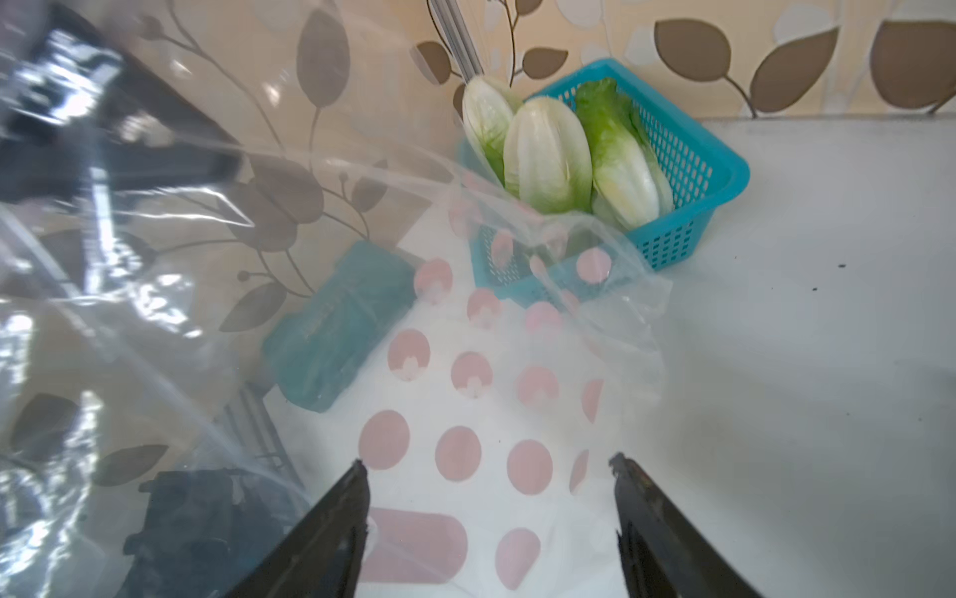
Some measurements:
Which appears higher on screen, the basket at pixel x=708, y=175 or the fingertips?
the basket at pixel x=708, y=175
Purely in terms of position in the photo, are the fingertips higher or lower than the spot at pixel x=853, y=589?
higher
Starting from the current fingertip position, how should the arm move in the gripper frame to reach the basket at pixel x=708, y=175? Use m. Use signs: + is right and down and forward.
+0.210, -0.038, +0.272
